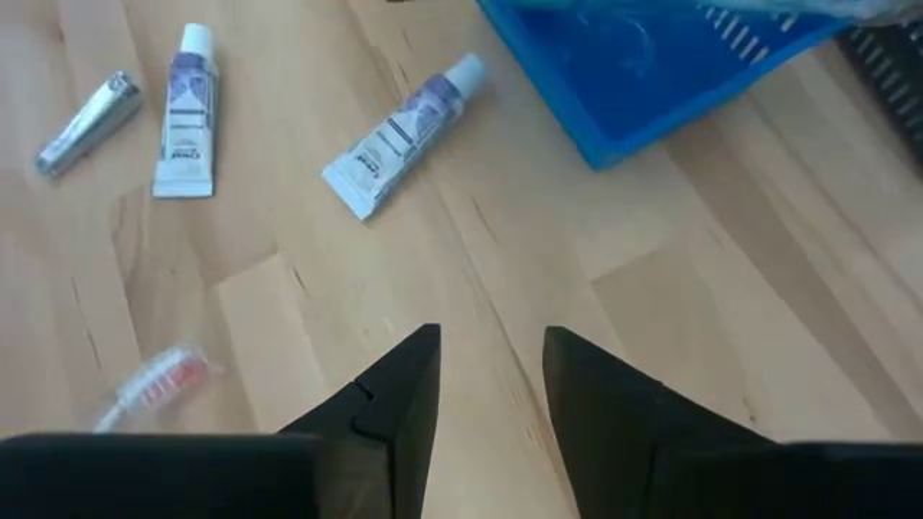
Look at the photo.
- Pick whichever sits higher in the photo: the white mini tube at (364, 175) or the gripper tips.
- In the photo, the white mini tube at (364, 175) appears higher than the gripper tips.
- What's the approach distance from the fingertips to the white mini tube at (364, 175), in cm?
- The white mini tube at (364, 175) is 15 centimetres ahead.
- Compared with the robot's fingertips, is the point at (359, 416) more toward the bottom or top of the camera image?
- The point at (359, 416) is closer to the bottom edge than the robot's fingertips.
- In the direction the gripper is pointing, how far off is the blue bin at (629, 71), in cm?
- Something like 16 centimetres.
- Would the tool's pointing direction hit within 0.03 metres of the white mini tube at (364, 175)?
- no
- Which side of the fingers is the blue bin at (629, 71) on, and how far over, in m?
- About 0.08 metres right, I think.
